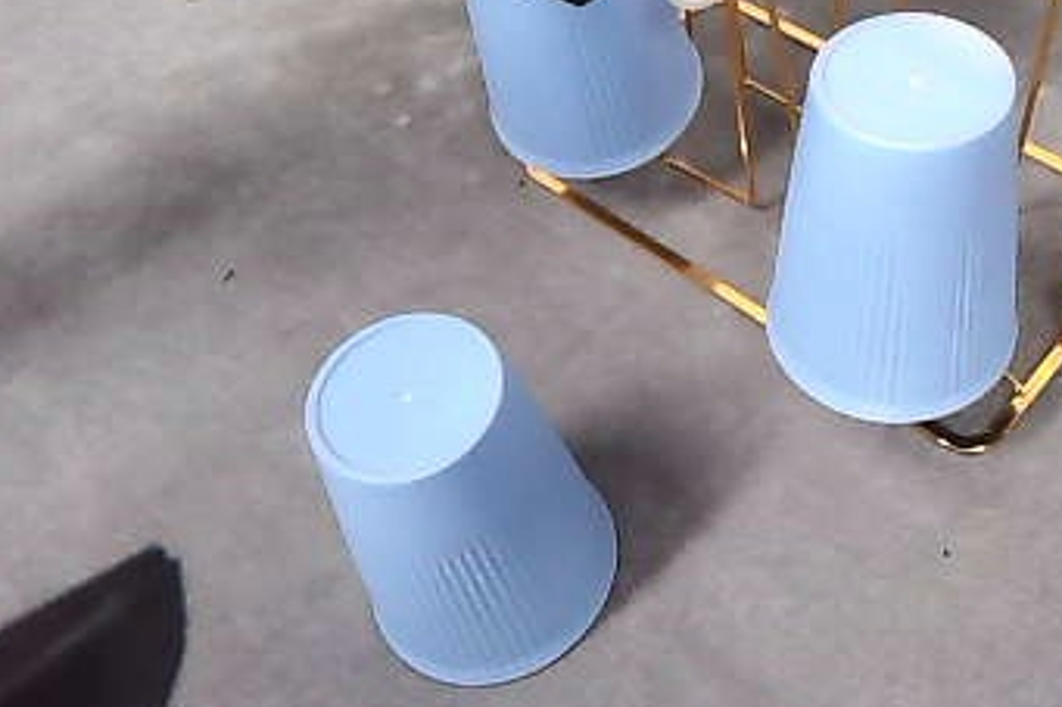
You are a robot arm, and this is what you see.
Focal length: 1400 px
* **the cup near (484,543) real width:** 69 millimetres
